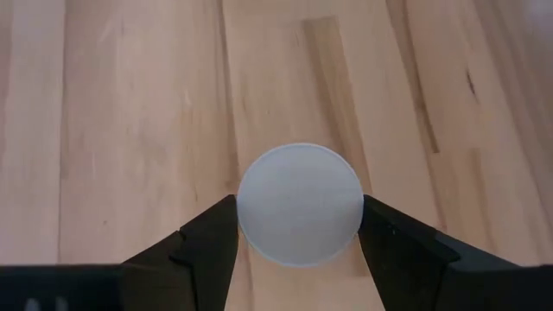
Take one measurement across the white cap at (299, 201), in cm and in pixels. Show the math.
Actual size ≈ 4.4 cm
Opposite edges: (299, 143), (299, 266)
Size in pixels = 266 − 143 = 123 px
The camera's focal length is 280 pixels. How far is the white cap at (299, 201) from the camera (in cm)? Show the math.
Distance from the camera = focal length × actual size ÷ size in pixels = 280 × 4.4 ÷ 123 = 10.0 cm
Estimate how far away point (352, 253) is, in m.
0.192
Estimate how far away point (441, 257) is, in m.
0.061
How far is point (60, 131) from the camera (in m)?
0.222
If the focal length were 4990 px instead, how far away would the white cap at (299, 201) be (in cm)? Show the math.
Distance from the camera = focal length × actual size ÷ size in pixels = 4990 × 4.4 ÷ 123 = 178.5 cm
